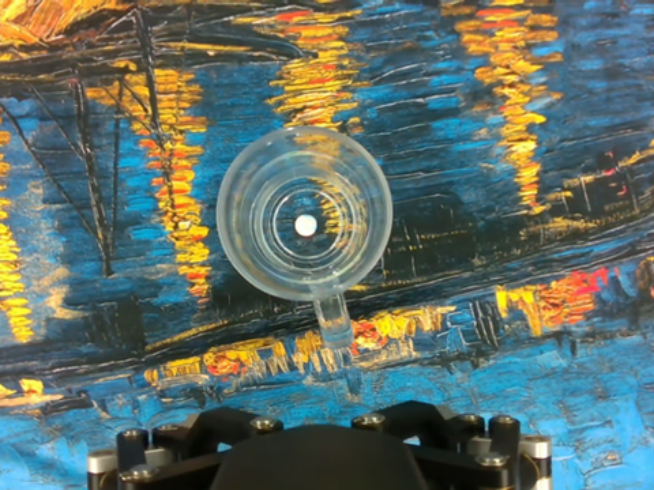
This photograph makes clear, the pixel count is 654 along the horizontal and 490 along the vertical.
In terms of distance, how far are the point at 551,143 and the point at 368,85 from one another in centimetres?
14.0

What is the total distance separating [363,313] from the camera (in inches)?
17.61

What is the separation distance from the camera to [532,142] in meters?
0.452

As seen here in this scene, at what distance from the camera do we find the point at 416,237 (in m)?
0.449

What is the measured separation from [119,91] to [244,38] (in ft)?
0.323

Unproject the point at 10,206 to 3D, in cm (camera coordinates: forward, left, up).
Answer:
(44.5, 22.9, 2.8)

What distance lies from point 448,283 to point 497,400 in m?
0.092

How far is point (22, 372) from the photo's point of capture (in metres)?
0.443

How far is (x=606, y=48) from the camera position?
0.454 m

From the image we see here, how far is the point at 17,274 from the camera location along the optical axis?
17.49 inches

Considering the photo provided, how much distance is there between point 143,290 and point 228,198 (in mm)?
147

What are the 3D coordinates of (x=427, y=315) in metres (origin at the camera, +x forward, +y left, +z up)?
(0.449, -0.073, -0.051)

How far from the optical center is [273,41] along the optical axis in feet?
1.475

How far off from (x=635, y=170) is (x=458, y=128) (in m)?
0.132

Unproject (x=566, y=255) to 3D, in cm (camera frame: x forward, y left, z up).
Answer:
(45.1, -17.4, -0.7)

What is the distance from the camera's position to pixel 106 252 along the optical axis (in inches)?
17.54

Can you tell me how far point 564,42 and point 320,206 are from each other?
21.3 cm

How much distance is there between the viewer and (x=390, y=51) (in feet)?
1.479
